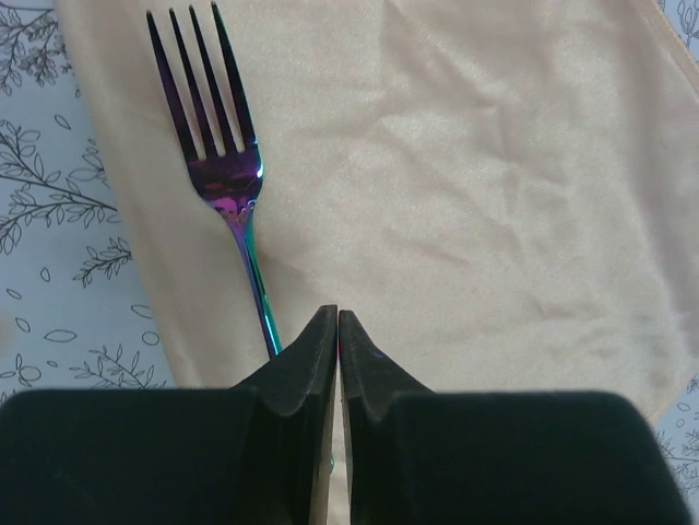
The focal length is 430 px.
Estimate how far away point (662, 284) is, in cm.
22.4
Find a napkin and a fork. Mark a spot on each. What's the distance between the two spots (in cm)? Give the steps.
Napkin: pixel (482, 181), depth ≈ 18.5 cm
Fork: pixel (226, 179), depth ≈ 15.5 cm
Offset in the image plane ≈ 10.3 cm
Depth offset = 18.5 - 15.5 = 3.0 cm
Distance = √(offset in the image plane² + depth offset²) = √(10.3² + 3.0²) = 10.7 cm
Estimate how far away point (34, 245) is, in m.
0.15
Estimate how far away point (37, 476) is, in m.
0.03
